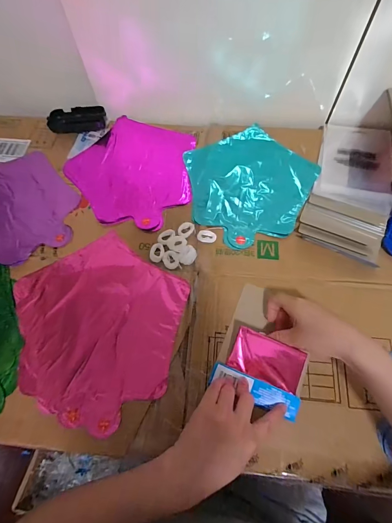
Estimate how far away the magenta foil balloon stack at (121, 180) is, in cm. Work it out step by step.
Opposite edges: (63, 173), (187, 174)
Physical size ~ 22.8 cm
Size in the image = sqrt((187 - 63)**2 + (174 - 173)**2) = 124 px
Focal length ~ 300 px
Depth = focal length * physical size / size in the image = 300 * 22.8 / 124 = 55.2 cm
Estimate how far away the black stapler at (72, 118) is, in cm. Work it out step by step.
Opposite edges: (46, 122), (106, 119)
Physical size ~ 11.9 cm
Size in the image = sqrt((106 - 46)**2 + (122 - 119)**2) = 60 px
Depth = focal length * physical size / size in the image = 300 * 11.9 / 60 = 59.5 cm
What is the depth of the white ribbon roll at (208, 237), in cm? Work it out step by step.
Opposite edges: (196, 236), (216, 236)
Physical size ~ 3.1 cm
Size in the image = 216 - 196 = 20 px
Depth = focal length * physical size / size in the image = 300 * 3.1 / 20 = 46.5 cm
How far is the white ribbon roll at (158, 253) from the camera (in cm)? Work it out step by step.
Opposite edges: (156, 242), (156, 263)
Physical size ~ 3.1 cm
Size in the image = 263 - 242 = 21 px
Depth = focal length * physical size / size in the image = 300 * 3.1 / 21 = 44.3 cm
